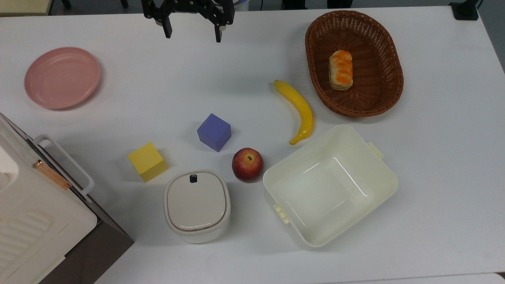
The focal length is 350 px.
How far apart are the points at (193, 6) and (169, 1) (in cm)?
4.1
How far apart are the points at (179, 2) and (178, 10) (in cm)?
1.5
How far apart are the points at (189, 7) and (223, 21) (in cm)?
5.9
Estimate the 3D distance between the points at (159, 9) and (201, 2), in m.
0.087
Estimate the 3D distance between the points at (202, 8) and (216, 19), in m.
0.031
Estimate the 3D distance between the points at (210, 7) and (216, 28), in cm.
3.6
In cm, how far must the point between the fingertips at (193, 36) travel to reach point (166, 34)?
4.8
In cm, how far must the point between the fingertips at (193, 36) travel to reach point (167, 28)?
4.8
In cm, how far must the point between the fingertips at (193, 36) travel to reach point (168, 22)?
4.9
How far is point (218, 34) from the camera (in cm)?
60.9
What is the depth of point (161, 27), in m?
0.617
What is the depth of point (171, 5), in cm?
55.8
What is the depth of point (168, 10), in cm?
56.9
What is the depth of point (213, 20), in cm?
58.4
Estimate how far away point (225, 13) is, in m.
0.566
